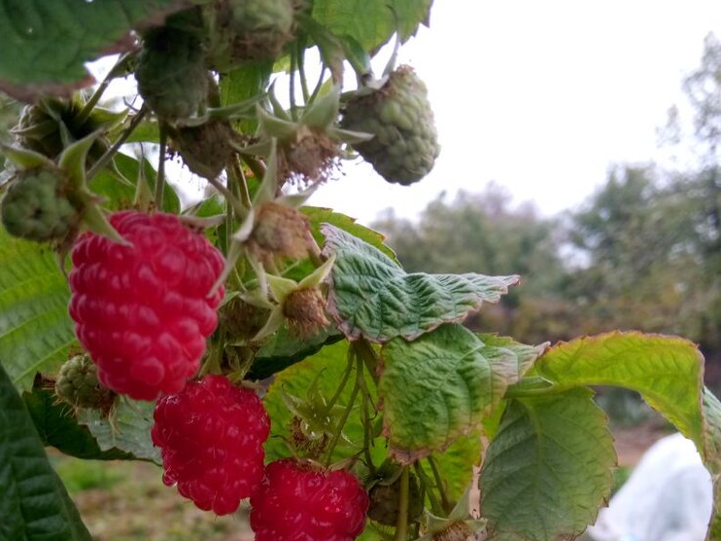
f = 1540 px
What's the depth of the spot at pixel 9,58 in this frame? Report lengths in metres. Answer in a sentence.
From the lens, the spot at pixel 9,58 is about 0.179 m away.

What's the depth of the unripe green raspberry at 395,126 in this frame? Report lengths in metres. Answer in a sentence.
From the lens, the unripe green raspberry at 395,126 is about 0.206 m away.

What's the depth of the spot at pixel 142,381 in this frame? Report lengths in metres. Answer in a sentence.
From the lens, the spot at pixel 142,381 is about 0.192 m away.

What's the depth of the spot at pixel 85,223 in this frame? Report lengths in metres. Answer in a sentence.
From the lens, the spot at pixel 85,223 is about 0.191 m away.

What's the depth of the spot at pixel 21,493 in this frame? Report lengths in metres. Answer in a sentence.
From the lens, the spot at pixel 21,493 is about 0.197 m away.

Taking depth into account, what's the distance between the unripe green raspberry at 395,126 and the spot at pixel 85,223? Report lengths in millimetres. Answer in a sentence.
The 3D distance between the unripe green raspberry at 395,126 and the spot at pixel 85,223 comes to 45 mm.

